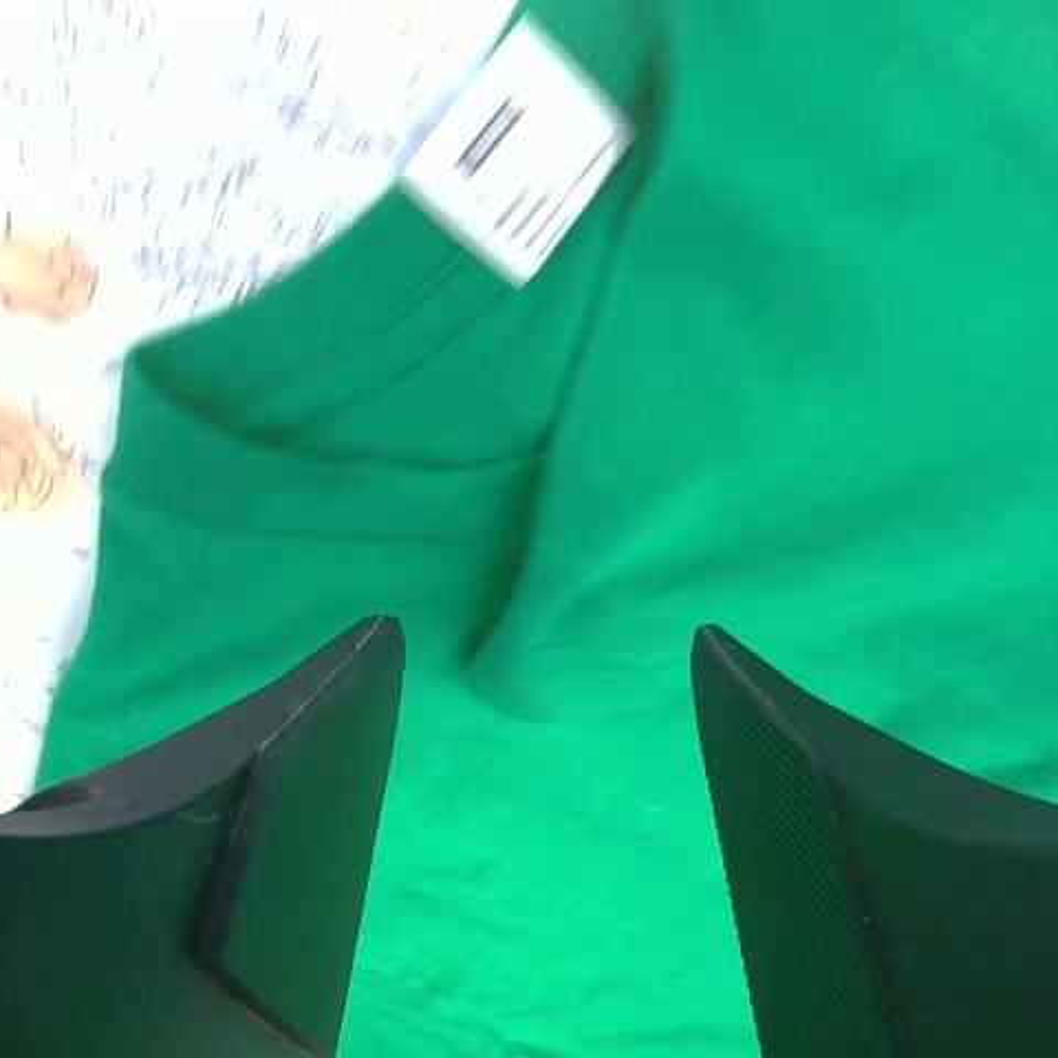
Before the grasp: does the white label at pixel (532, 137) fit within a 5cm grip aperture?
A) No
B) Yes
B
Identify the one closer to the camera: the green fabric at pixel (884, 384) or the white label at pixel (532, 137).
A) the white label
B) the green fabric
A
